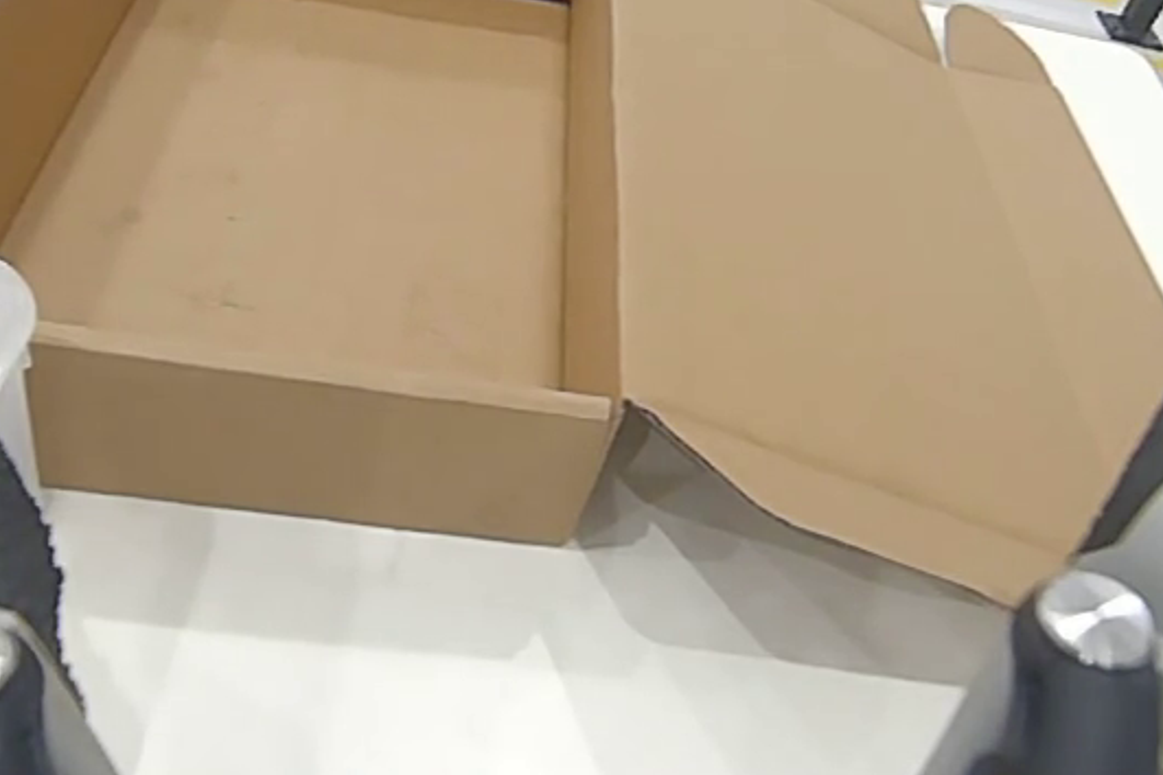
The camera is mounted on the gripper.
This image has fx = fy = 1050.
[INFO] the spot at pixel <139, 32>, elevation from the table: 0mm
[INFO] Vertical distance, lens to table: 277mm
